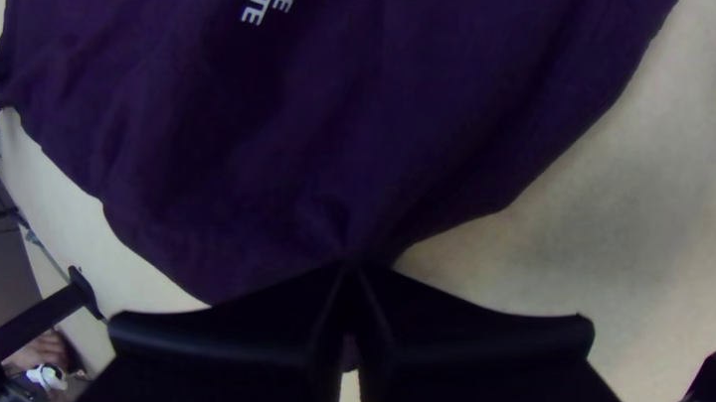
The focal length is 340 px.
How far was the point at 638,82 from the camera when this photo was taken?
84 mm

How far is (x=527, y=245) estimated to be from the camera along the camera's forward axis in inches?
4.63

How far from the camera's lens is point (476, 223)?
0.397 feet

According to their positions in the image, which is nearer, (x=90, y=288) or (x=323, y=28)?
(x=323, y=28)

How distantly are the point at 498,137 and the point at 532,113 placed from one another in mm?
14

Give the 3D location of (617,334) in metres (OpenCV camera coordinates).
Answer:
(0.120, 0.065, 0.116)

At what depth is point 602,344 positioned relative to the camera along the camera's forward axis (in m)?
0.120

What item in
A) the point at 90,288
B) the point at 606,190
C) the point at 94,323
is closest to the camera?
the point at 606,190

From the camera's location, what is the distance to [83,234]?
8.92 inches

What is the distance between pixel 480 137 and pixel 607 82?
47 millimetres

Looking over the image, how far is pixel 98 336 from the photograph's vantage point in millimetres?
301

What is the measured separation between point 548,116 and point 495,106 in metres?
0.018

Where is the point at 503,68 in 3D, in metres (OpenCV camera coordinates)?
(0.044, -0.039, 0.091)

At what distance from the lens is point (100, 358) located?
0.336m

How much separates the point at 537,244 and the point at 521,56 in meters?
0.069

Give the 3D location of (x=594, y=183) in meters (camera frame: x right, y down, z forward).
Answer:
(0.085, -0.005, 0.102)

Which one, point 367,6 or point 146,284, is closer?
point 367,6

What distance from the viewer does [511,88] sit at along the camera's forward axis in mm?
93

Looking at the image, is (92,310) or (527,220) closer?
(527,220)

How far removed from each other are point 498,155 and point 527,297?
0.209 feet

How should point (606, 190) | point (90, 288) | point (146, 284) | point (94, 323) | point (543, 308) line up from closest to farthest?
point (606, 190), point (543, 308), point (146, 284), point (90, 288), point (94, 323)

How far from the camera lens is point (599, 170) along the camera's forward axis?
0.327 feet
